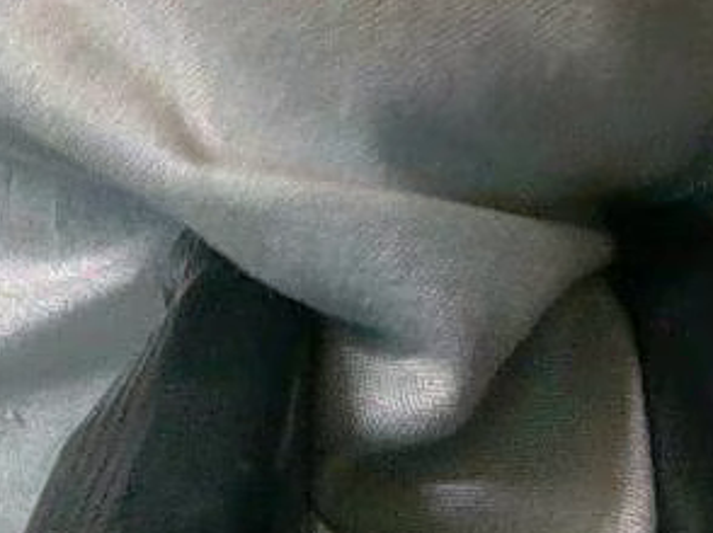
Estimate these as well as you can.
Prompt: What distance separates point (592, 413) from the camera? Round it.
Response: 8 cm.

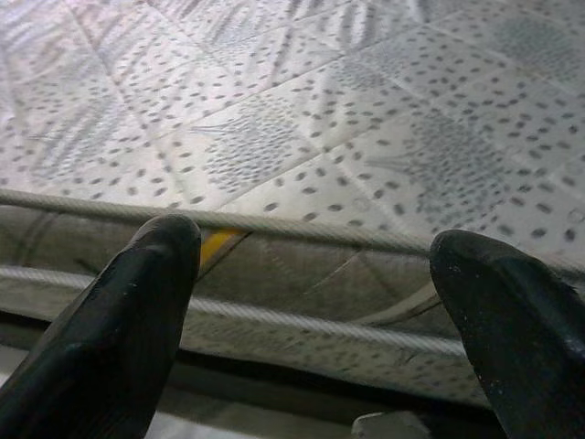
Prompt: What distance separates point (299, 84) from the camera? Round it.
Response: 34 cm.

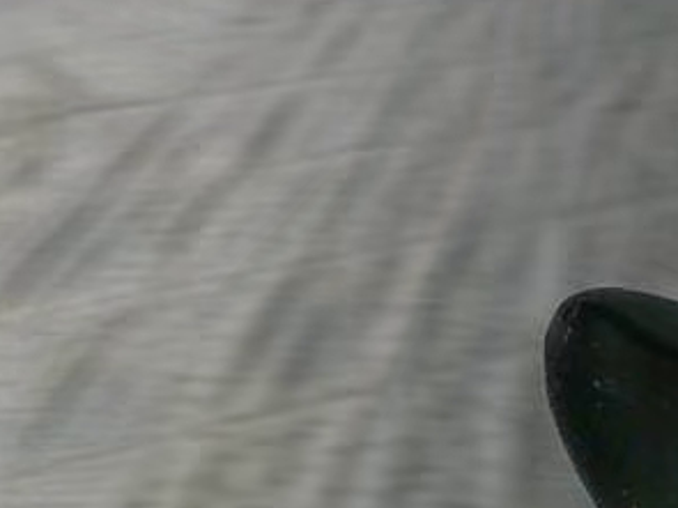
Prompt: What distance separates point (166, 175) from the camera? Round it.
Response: 62 cm.

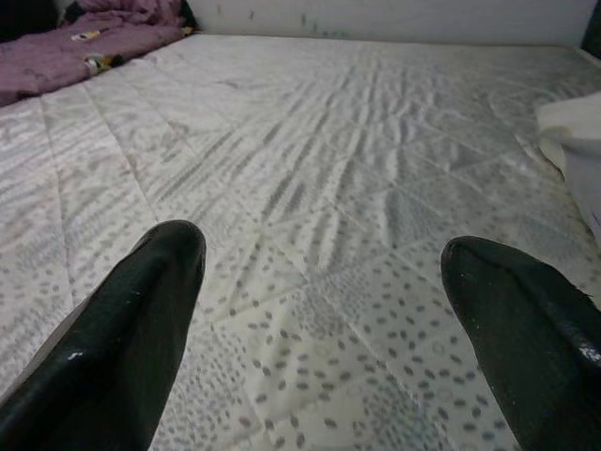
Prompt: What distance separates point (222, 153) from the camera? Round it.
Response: 60 cm.

